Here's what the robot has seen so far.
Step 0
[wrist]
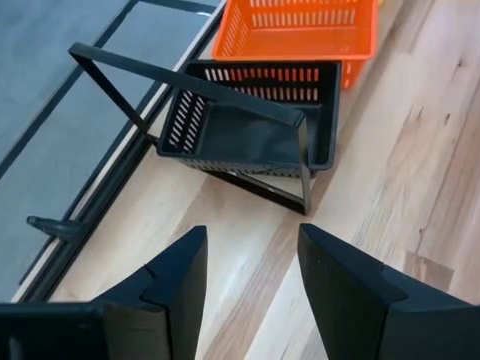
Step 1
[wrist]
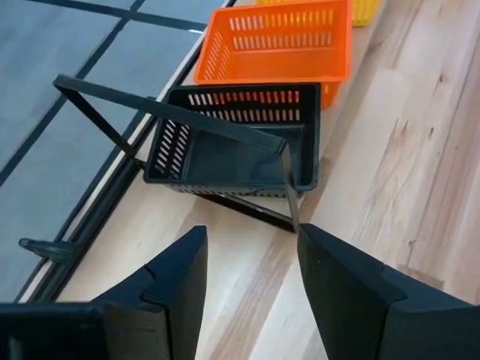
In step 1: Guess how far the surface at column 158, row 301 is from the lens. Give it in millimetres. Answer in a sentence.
The distance between the lens and the surface at column 158, row 301 is 58mm.

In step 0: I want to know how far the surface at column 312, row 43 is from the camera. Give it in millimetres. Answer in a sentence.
The distance from the camera to the surface at column 312, row 43 is 394mm.

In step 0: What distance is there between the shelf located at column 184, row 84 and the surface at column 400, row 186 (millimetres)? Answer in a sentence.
In the real scene, the shelf located at column 184, row 84 and the surface at column 400, row 186 are separated by 250mm, point to point.

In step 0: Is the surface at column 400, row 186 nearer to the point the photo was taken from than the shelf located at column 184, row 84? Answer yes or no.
No

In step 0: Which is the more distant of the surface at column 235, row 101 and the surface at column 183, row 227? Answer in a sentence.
Between the surface at column 235, row 101 and the surface at column 183, row 227, the more distant from the lens is the surface at column 183, row 227.

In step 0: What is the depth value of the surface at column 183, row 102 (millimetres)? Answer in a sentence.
The camera sees the surface at column 183, row 102 at a depth of 326mm.

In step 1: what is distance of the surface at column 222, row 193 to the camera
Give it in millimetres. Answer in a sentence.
The range from the camera to the surface at column 222, row 193 is 322mm.

